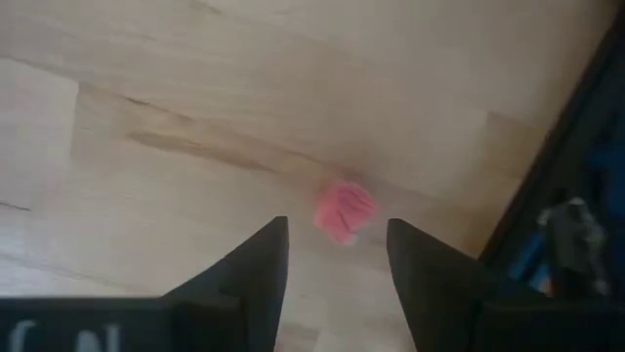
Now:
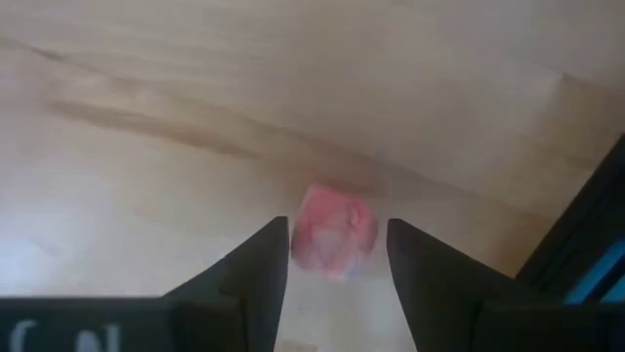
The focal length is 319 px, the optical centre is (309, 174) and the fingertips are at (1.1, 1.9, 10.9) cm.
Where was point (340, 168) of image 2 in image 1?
[339, 181]
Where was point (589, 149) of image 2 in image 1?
[516, 164]
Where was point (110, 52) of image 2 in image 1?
[177, 97]
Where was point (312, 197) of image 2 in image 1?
[318, 203]
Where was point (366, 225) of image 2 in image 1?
[361, 225]
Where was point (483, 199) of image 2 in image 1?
[444, 203]
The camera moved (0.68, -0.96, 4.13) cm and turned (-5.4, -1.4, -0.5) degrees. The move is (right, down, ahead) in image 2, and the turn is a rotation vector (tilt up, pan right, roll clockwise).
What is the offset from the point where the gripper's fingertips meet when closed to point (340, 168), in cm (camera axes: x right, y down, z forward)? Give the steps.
Match in image 1: (339, 181)
Lens distortion: small
With the camera's turn undone = (339, 181) rotated by (5.4, 1.4, 0.5) degrees = (347, 151)
Parallax in y = 151 - 168 = -17 px
Pixels from centre = 151 - 174 = -23 px
Depth = (focal length * move down - pixels from centre * move ahead) / parallax = (319 * (-0.96) - (-23) * 4.13) / (-17) = (-306.24 - (-94.99)) / (-17) = -211.25 / (-17) = 12.4 cm
Right of the camera = (x - centre x) * depth / focal length = (340 - 309) * 12.4 / 319 = 1.2 cm
Down from the camera = (y - centre y) * depth / focal length = (168 - 174) * 12.4 / 319 = -0.2 cm
From the fingertips = (right, down, depth) - fingertips = (1.2, -0.2, 12.4) - (1.1, 1.9, 10.9) = (0.1, -2.1, 1.5) cm
Between the fingers? no
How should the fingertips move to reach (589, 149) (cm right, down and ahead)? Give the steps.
Match in image 1: (516, 164)
Lens distortion: small
With the camera's turn undone = (516, 164) rotated by (5.4, 1.4, 0.5) degrees = (529, 135)
Parallax in x = 529 - 589 = -60 px
Pixels from centre = 529 - 309 = 220 px
Depth = (focal length * move right - pixels from centre * move ahead) / parallax = (319 * 0.68 - 220 * 4.13) / (-60) = (216.92 - 908.6) / (-60) = -691.68 / (-60) = 11.5 cm
Right of the camera: about 10.3 cm
Down from the camera: about -0.9 cm
From the fingertips = (right, down, depth) - fingertips = (10.3, -0.9, 11.5) - (1.1, 1.9, 10.9) = (9.2, -2.8, 0.6) cm
Between the fingers? no
